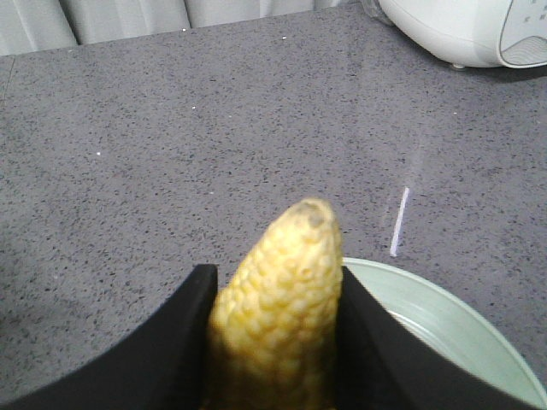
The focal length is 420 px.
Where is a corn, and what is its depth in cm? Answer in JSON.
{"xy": [270, 330], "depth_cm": 8.8}
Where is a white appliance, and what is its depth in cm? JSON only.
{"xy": [472, 33], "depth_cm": 38.0}
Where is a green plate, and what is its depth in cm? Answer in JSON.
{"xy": [439, 319], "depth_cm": 23.2}
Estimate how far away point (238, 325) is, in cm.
8.7
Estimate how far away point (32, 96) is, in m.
0.422
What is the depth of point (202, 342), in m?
0.078
